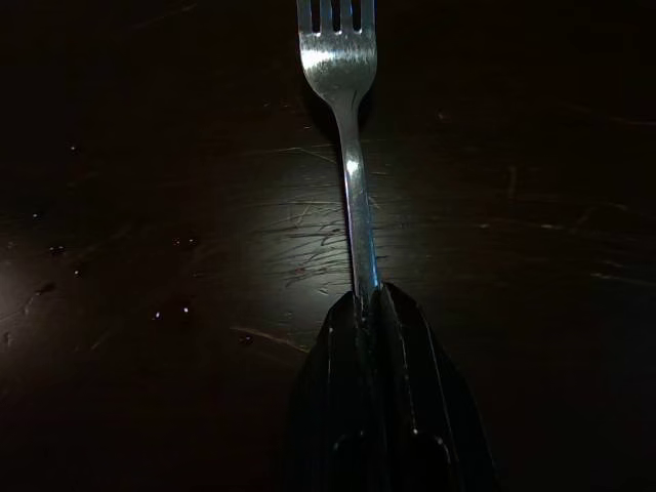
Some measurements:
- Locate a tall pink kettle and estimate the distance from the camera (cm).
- tall pink kettle not visible
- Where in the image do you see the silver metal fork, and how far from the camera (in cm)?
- (343, 103), 11.7 centimeters
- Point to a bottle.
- not in view
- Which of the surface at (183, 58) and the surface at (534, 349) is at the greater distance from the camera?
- the surface at (183, 58)
